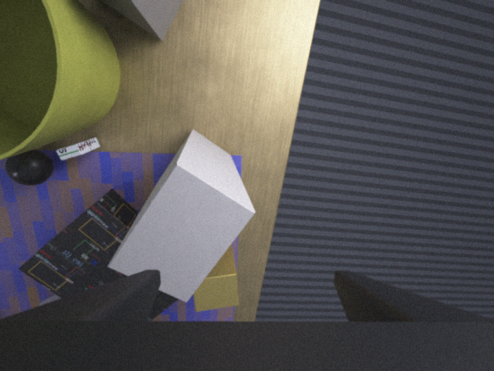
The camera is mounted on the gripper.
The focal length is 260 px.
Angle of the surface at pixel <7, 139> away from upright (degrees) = 3
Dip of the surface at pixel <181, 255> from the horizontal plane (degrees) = 0
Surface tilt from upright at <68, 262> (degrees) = 90
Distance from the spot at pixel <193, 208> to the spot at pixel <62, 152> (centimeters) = 19.8
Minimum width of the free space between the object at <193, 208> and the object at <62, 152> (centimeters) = 8.0
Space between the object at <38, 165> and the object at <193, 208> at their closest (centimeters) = 11.8
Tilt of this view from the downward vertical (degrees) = 20
